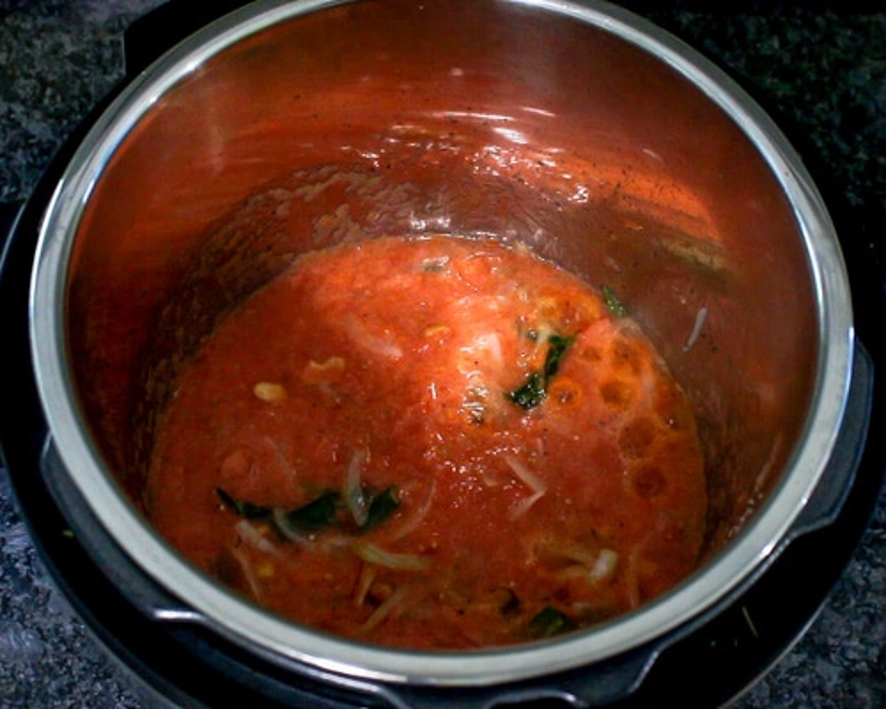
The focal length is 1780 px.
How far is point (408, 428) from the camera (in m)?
0.733
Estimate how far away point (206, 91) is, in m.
0.671
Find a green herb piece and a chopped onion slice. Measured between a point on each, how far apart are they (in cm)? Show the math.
Green herb piece: pixel (316, 511), depth ≈ 70.2 cm
Chopped onion slice: pixel (388, 557), depth ≈ 69.2 cm
Offset across the image ≈ 3.4 cm
Depth offset = 70.2 - 69.2 = 1.0 cm
Total distance = √(offset across the image² + depth offset²) = √(3.4² + 1.0²) = 3.5 cm
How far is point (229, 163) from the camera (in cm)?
71.4
